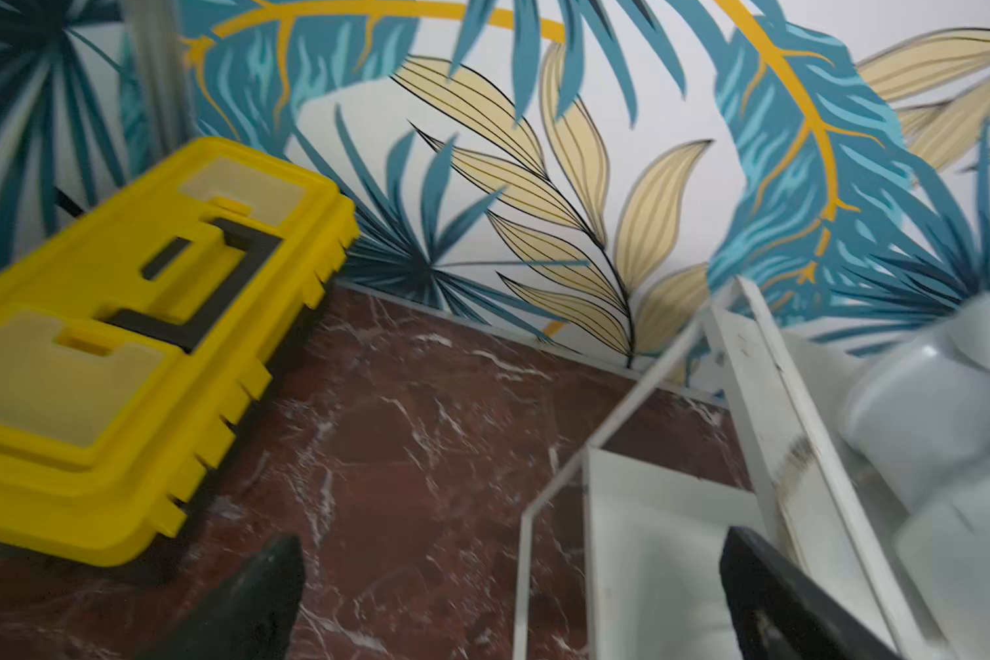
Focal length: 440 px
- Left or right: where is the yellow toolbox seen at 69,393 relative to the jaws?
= left
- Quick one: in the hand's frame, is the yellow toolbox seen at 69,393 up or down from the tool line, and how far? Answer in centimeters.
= 7.9 down
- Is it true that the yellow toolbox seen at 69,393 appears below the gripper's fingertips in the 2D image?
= no
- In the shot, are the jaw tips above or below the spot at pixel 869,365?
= below
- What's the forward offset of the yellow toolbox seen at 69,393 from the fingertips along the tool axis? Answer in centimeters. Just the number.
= 15.0
